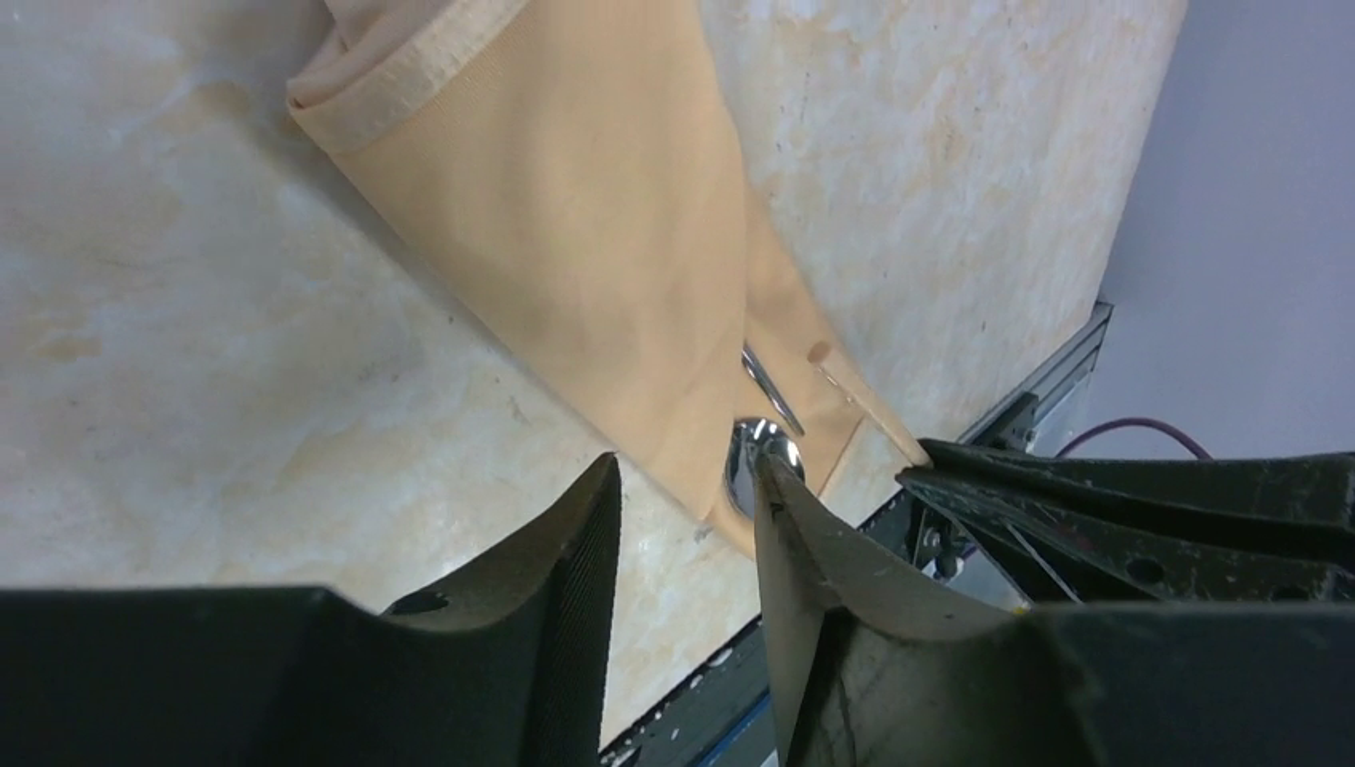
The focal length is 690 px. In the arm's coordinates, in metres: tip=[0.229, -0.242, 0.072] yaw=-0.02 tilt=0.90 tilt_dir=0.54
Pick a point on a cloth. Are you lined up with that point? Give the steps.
Cloth: at (524, 131)
Where the gripper would land, going straight down: (529, 392)
Offset right in the image ≈ -0.017 m
Offset up in the image ≈ 0.070 m
Image right, in the arm's axes = (cos(yaw), sin(yaw)) = (cos(-0.02), sin(-0.02)) = (1.000, -0.020)
Image up, in the arm's axes = (-sin(yaw), cos(yaw)) = (0.020, 1.000)
Move = offset right × image right + offset up × image up = -0.017 × (1.000, -0.020) + 0.070 × (0.020, 1.000) = (-0.016, 0.070) m
Goal = tip + move = (0.229, -0.242) + (-0.016, 0.070) = (0.213, -0.172) m
Length of the move = √((-0.016)² + 0.070²) = 0.072 m
Lined up (within 0.02 m)? 0.072 ≥ 0.02, so no
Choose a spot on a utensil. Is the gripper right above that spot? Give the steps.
Utensil: at (793, 422)
Where the gripper would land, going straight down: (529, 392)
Offset right in the image ≈ 0.110 m
Offset up in the image ≈ -0.047 m
Image right, in the arm's axes = (cos(yaw), sin(yaw)) = (cos(-0.02), sin(-0.02)) = (1.000, -0.020)
Image up, in the arm's axes = (-sin(yaw), cos(yaw)) = (0.020, 1.000)
Move = offset right × image right + offset up × image up = 0.110 × (1.000, -0.020) + (-0.047) × (0.020, 1.000) = (0.109, -0.049) m
Goal = tip + move = (0.229, -0.242) + (0.109, -0.049) = (0.338, -0.291) m
Length of the move = √(0.109² + (-0.049)²) = 0.120 m
Lined up (within 0.02 m)? 0.120 ≥ 0.02, so no
